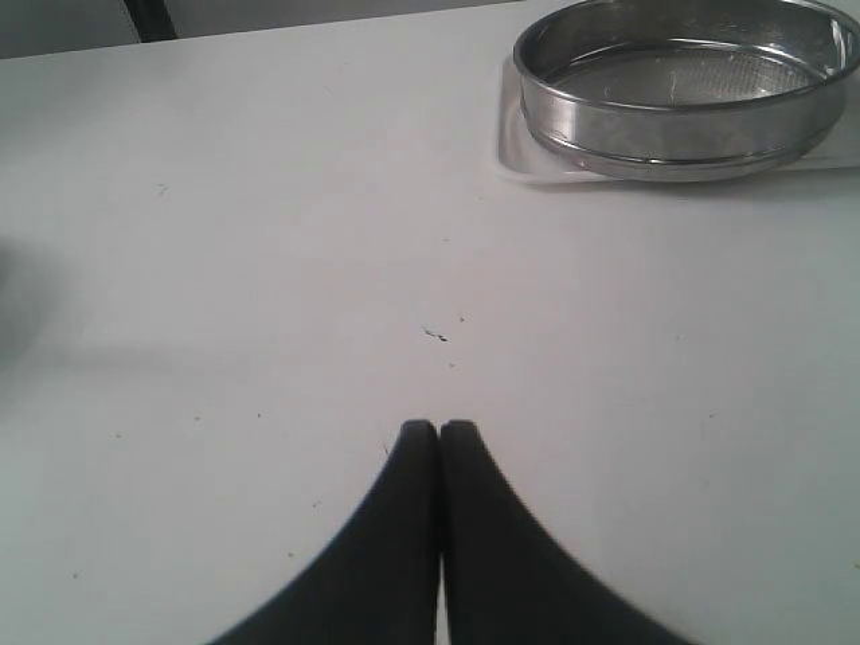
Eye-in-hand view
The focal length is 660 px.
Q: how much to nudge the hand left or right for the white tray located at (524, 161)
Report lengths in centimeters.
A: right 6.1 cm
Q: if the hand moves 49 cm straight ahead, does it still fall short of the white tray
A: no
